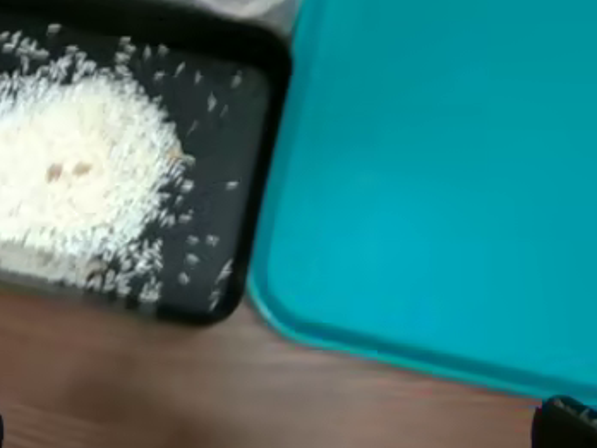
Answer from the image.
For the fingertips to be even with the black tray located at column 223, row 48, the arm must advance 12.2 inches.
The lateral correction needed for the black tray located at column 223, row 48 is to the left.
